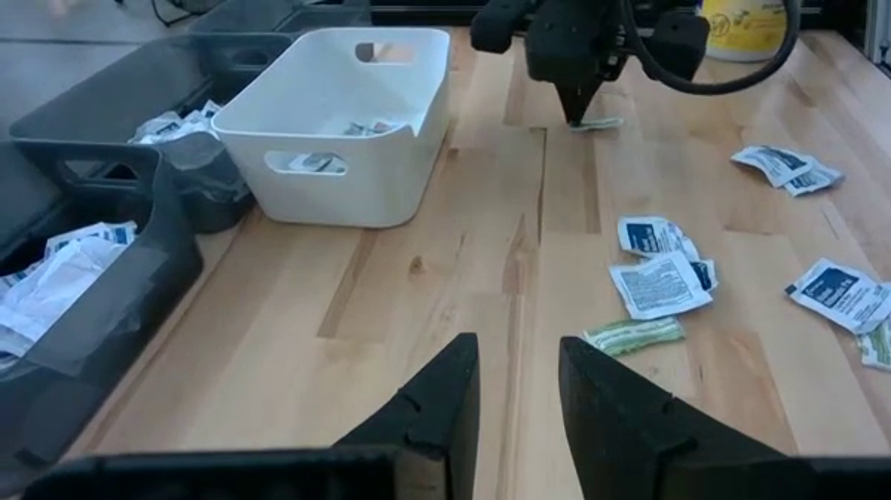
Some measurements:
How far forward of the tool tip is the dark bin at [57, 385], along the tool axis?
~10.8cm

what's the side-to-side gap from the fingers to the white packet at [833, 290]
Right by 21.3cm

Relative to my fingertips, how far to the side is the dark bin at [57, 385]?
Left by 22.3cm

My hand camera: how far up or down to the dark bin at [57, 385] from my aim?
Down by 8.0cm

How far must I push the gripper forward so the fingertips line up with the white packet at [833, 290]?
~18.3cm

